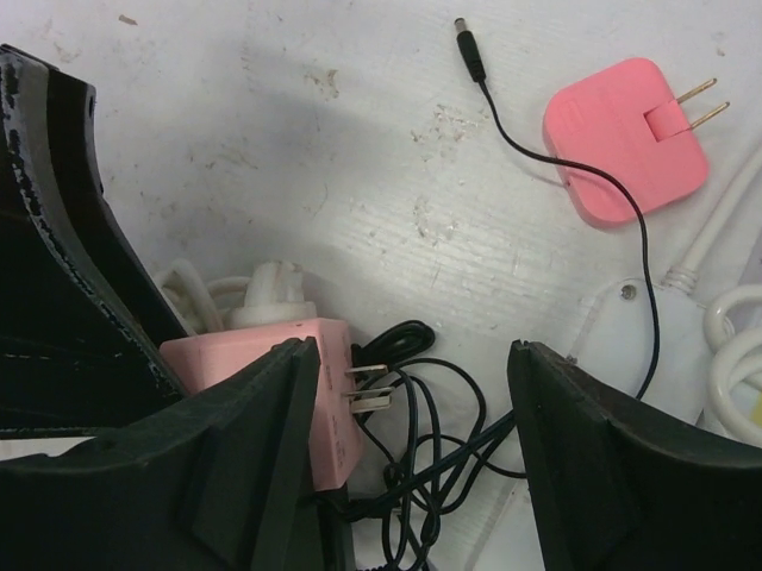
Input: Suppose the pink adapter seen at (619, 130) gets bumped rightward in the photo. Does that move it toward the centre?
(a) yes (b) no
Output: (b) no
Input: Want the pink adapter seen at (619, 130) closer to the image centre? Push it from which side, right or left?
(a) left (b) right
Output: (b) right
